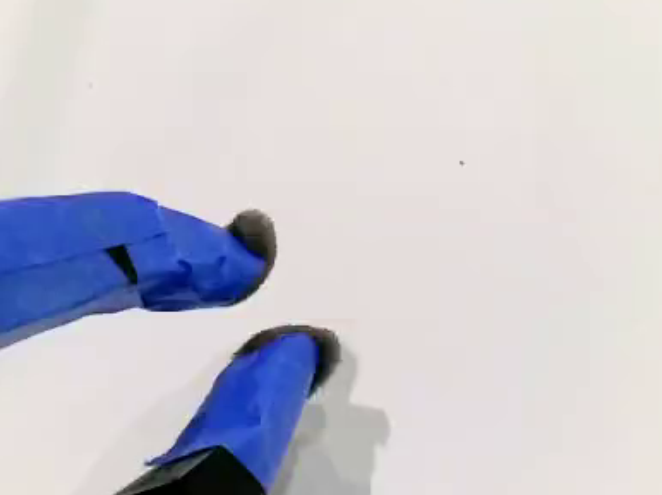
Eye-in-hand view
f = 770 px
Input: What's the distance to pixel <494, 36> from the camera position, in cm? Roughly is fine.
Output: Somewhere near 17 cm.
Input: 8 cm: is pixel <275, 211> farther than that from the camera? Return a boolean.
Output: true
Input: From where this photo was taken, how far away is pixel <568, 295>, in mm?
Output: Roughly 140 mm from the viewpoint.
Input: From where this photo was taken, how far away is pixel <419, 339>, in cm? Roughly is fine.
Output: The depth is 15 cm.
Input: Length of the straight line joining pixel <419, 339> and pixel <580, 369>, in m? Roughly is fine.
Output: About 0.03 m, straight-line.
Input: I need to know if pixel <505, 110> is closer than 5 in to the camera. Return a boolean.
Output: false
